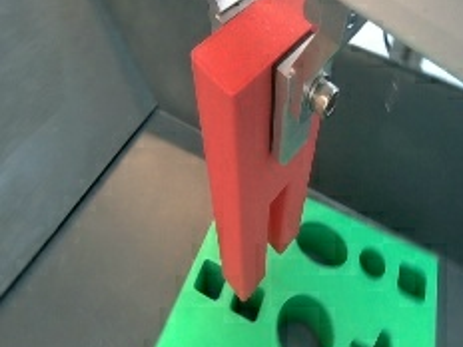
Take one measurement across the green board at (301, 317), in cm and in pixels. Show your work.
True size ≈ 24.9 cm
Endpoints: (170, 317), (436, 317)
Size in pixels = 436 − 170 = 266 px
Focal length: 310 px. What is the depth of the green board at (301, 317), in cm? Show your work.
Depth = focal length × true size ÷ size in pixels = 310 × 24.9 ÷ 266 = 29.0 cm
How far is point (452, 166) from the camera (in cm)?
33.3
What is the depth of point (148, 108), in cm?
48.0
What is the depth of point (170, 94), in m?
0.470
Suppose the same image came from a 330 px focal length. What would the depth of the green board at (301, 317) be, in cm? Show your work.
Depth = focal length × true size ÷ size in pixels = 330 × 24.9 ÷ 266 = 30.9 cm
